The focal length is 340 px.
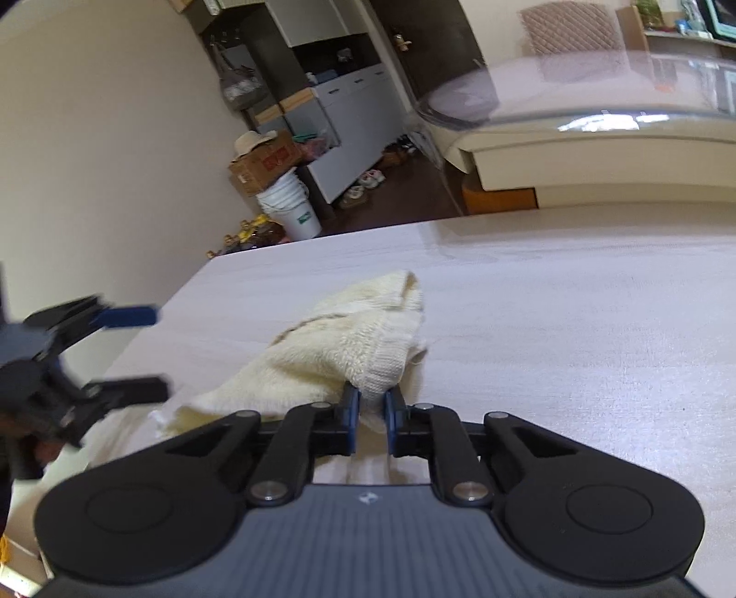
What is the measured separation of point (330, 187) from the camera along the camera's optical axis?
89.11 inches

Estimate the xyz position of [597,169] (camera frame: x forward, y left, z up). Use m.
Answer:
(0.216, -0.187, 0.117)

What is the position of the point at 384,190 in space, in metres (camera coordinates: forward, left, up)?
(2.366, -0.110, 0.882)

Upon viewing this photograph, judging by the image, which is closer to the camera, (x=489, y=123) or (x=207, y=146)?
(x=489, y=123)

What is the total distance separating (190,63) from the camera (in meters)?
1.573

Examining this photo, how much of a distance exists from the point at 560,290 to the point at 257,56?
2742mm

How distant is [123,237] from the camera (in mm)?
1437

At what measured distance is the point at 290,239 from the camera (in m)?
2.171

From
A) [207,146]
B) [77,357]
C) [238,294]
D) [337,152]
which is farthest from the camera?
[337,152]

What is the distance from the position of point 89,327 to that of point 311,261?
25.2 centimetres

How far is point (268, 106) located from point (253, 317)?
244.7cm

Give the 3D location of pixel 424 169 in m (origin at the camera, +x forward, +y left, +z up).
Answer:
(2.428, -0.422, 1.096)

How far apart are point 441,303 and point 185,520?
21.7 cm

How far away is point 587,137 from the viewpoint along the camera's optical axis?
199mm

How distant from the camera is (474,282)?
242 millimetres

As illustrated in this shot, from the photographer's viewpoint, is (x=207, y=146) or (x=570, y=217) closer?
(x=570, y=217)

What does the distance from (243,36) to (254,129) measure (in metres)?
0.831

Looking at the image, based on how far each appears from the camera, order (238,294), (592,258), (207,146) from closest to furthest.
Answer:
(592,258)
(238,294)
(207,146)

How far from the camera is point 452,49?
2416 mm

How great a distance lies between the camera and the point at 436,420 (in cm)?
8.8

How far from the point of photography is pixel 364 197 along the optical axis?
233.1 cm

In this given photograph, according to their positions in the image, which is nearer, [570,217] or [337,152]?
[570,217]

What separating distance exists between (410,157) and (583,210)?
281.9 centimetres
